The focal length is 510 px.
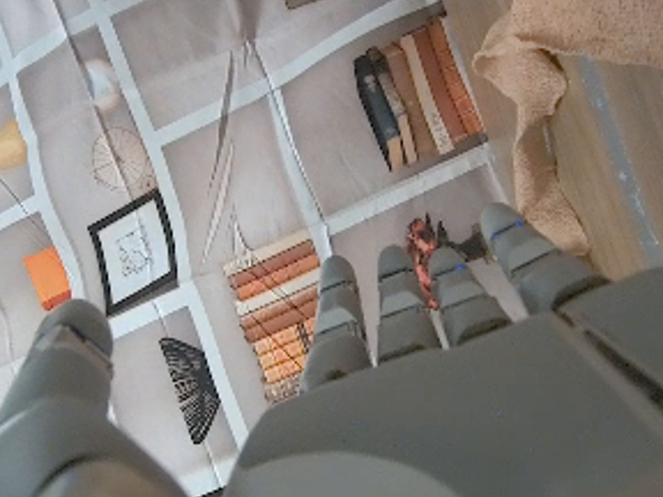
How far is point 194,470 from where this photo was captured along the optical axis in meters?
0.566

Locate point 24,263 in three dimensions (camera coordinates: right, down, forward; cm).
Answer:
(-36.3, 1.5, 59.7)

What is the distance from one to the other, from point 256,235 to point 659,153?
0.401 metres

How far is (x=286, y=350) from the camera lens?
1.830 feet

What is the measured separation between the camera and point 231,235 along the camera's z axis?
56.2cm

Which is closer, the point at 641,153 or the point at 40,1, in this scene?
the point at 641,153

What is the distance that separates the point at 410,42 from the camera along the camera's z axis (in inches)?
21.31

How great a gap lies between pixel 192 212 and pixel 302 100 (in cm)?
17.1

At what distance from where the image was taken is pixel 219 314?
566 millimetres

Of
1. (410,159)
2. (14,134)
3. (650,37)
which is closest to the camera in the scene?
(650,37)

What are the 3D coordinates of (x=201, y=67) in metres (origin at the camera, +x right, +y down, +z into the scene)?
(-0.151, -0.192, 0.577)

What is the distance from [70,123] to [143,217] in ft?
0.432

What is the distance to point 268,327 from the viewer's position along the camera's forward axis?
0.561 m

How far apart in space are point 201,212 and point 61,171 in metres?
0.175

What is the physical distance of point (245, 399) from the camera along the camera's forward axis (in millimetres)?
562

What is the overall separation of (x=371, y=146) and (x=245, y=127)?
0.147 m

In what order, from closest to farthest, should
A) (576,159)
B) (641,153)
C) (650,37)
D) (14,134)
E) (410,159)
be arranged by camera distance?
(650,37) → (641,153) → (576,159) → (410,159) → (14,134)

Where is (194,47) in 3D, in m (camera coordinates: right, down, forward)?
(-0.158, -0.214, 0.576)

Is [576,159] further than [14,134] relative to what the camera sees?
No

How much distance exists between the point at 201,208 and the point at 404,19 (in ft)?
0.961

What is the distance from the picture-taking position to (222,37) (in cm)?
57.6

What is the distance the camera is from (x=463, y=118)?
539 mm

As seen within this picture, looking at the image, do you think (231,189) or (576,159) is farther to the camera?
(231,189)
